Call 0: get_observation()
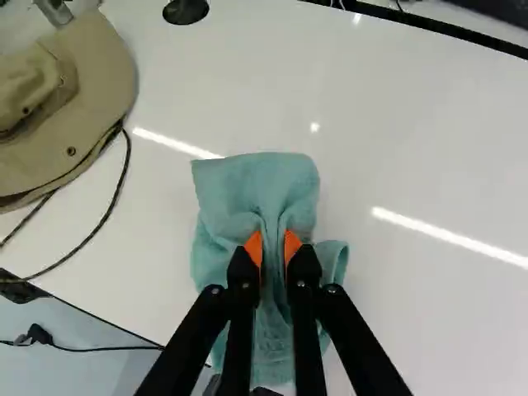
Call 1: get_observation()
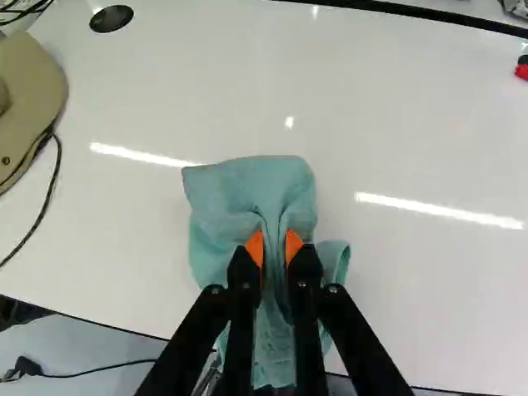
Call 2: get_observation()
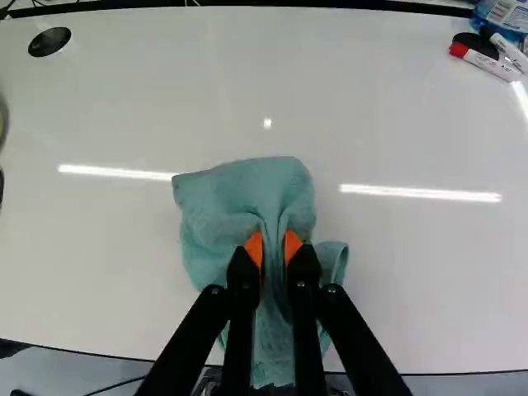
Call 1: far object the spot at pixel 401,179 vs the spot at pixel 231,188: The spot at pixel 401,179
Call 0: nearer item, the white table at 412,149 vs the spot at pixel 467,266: The spot at pixel 467,266
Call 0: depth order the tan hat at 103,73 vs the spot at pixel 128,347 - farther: The spot at pixel 128,347
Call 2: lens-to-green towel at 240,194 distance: 16.3 cm
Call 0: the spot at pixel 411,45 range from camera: 33.2 cm
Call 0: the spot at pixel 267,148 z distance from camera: 27.2 cm
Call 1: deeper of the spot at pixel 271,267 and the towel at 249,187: The towel at 249,187
